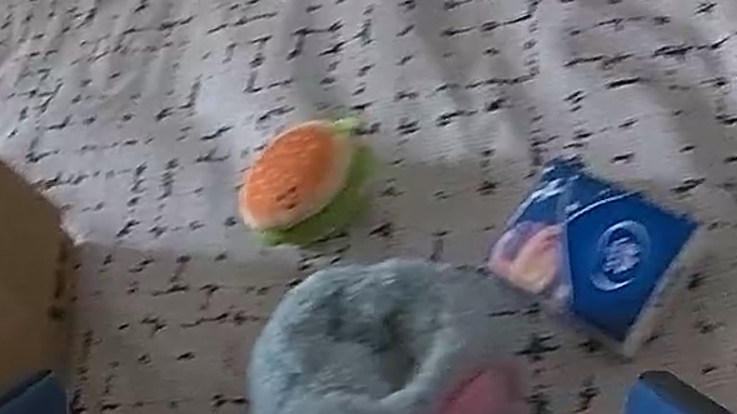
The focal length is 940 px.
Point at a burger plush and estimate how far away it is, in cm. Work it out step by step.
Location: (303, 180)
Edge pixels: (241, 217), (367, 150)
Apparent size = √((367 − 241)² + (217 − 150)²) = 143 px
True size ≈ 6.0 cm
Depth = focal length × true size / apparent size = 940 × 6.0 / 143 = 39.4 cm
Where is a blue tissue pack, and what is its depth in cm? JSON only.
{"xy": [602, 259], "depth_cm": 31.1}
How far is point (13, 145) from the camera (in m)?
0.53
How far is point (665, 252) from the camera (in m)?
0.30
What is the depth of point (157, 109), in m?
0.50
